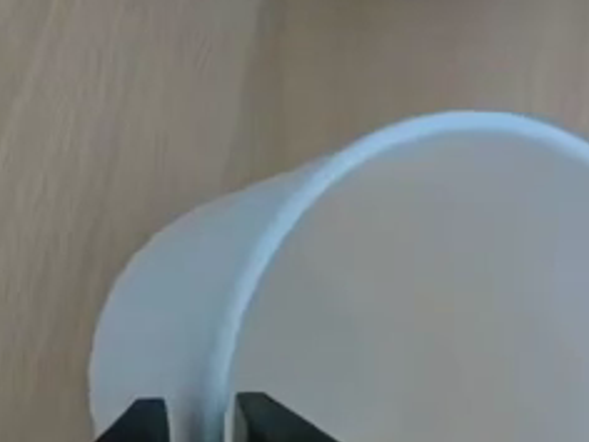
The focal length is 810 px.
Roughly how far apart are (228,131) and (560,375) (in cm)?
9.0

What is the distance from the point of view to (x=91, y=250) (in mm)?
180

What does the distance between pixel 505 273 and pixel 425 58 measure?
3.32 inches

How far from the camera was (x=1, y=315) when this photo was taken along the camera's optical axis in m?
0.169

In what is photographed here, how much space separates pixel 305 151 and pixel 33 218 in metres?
0.069

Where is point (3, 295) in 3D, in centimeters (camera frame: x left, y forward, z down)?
(6.4, 17.0, 1.6)

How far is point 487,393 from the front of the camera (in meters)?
0.167

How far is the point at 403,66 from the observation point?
221 millimetres

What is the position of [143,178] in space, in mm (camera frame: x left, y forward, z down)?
(35, 187, -10)

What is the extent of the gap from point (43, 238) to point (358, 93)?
88mm

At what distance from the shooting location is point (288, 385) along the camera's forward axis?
182mm

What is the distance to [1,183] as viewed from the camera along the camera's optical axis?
17.3cm

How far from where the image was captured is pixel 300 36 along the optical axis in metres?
0.209

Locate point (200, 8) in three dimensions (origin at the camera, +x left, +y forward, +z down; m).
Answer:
(0.023, 0.198, -0.051)

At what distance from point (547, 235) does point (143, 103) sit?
9.2 centimetres

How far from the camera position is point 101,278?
0.180 m

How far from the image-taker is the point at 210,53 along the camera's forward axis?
0.198 metres

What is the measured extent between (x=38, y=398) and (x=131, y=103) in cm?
7.1
